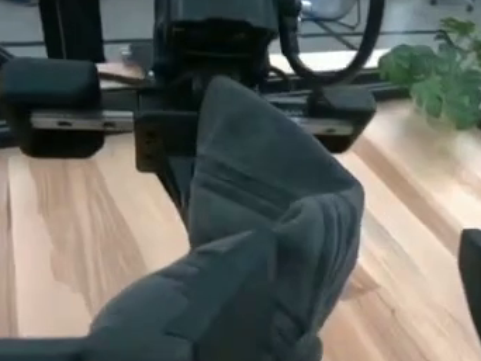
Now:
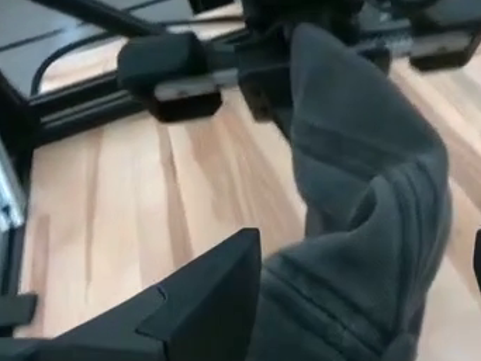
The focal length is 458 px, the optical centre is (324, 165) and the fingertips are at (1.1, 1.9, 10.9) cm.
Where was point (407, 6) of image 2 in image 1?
[313, 80]
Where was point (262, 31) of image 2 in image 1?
[168, 80]
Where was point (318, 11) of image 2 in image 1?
[229, 71]
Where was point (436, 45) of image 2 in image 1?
[324, 127]
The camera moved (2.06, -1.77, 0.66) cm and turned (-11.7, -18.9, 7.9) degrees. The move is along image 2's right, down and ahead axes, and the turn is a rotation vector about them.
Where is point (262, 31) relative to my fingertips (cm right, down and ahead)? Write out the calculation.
Same point in image 1: (168, 80)
Lens distortion: small
Corrected for the turn = (168, 80) rotated by (11.7, 18.9, -7.9) degrees = (304, -2)
Disparity in x = 304 - 262 = 42 px
Pixels from centre = 304 - 324 = -20 px
Depth = (focal length * move right - pixels from centre * move ahead) / disparity = (458 * 2.06 - (-20) * 0.66) / 42 = (943.48 - (-13.2)) / 42 = 956.68 / 42 = 22.8 cm
Right of the camera = (x - centre x) * depth / focal length = (262 - 324) * 22.8 / 458 = -3.1 cm
Down from the camera = (y - centre y) * depth / focal length = (31 - 165) * 22.8 / 458 = -6.7 cm
Offset = (right, down, depth) - fingertips = (-3.1, -6.7, 22.8) - (1.1, 1.9, 10.9) = (-4.2, -8.6, 11.9) cm
Would the fingertips close on that exact spot? no
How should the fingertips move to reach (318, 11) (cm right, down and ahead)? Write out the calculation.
Same point in image 1: (229, 71)
Lens distortion: small
Corrected for the turn = (229, 71) rotated by (11.7, 18.9, -7.9) degrees = (361, -26)
Disparity in x = 361 - 318 = 43 px
Pixels from centre = 361 - 324 = 37 px
Depth = (focal length * move right - pixels from centre * move ahead) / disparity = (458 * 2.06 - 37 * 0.66) / 43 = (943.48 - 24.42) / 43 = 919.06 / 43 = 21.4 cm
Right of the camera = (x - centre x) * depth / focal length = (318 - 324) * 21.4 / 458 = -0.3 cm
Down from the camera = (y - centre y) * depth / focal length = (11 - 165) * 21.4 / 458 = -7.2 cm
Offset = (right, down, depth) - fingertips = (-0.3, -7.2, 21.4) - (1.1, 1.9, 10.9) = (-1.4, -9.1, 10.5) cm
Would the fingertips close on that exact spot? no
